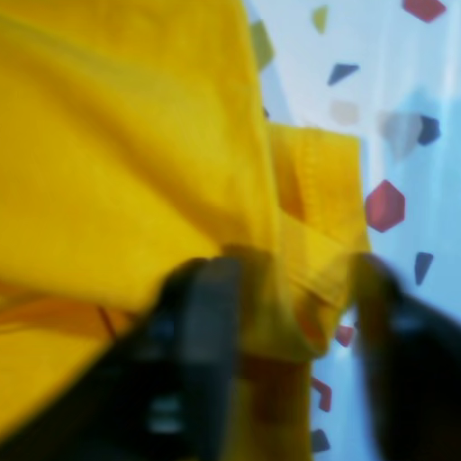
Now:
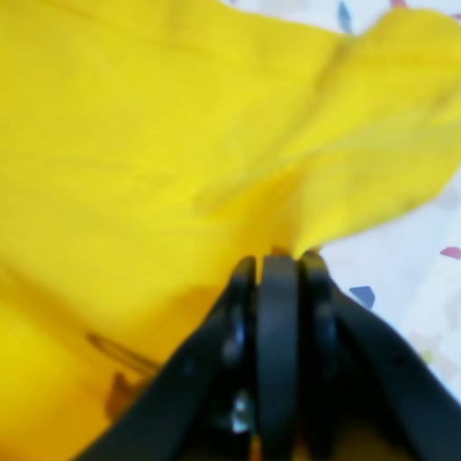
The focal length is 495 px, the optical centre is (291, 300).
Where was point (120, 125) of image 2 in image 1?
out of view
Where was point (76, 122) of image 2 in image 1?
out of view
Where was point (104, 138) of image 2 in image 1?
out of view
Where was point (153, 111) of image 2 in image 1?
out of view
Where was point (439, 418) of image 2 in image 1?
on the gripper
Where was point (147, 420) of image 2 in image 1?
on the gripper
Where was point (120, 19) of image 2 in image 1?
out of view
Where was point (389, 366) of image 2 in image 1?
on the gripper
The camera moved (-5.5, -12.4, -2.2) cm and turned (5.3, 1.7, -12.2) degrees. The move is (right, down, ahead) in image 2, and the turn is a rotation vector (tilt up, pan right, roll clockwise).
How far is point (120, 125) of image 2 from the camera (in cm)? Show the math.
Same point in image 1: out of view, so can't triangulate
Depth by eye ≈ 15.9 cm
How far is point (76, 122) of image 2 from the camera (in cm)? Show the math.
Same point in image 1: out of view, so can't triangulate
Depth by eye ≈ 16.0 cm
